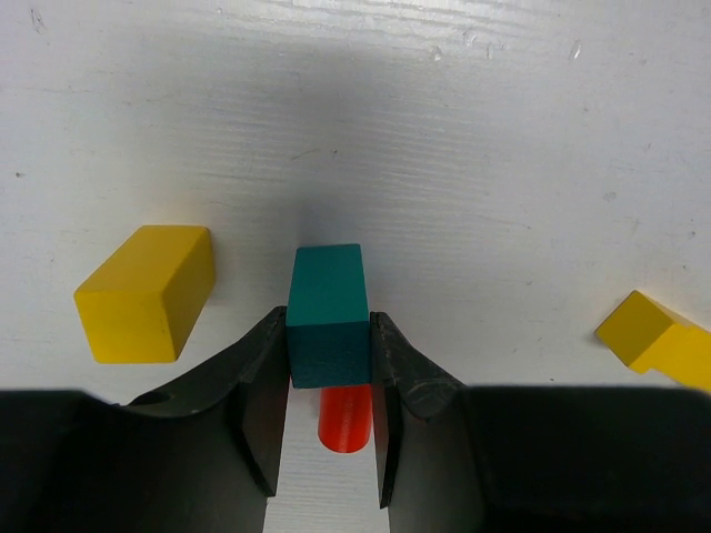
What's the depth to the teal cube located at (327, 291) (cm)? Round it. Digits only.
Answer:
14
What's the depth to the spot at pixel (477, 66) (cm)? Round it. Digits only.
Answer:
14
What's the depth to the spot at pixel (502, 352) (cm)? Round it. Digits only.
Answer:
19
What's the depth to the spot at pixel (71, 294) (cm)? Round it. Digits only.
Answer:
18
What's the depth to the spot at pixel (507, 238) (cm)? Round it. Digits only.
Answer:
17
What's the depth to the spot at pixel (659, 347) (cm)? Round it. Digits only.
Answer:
17
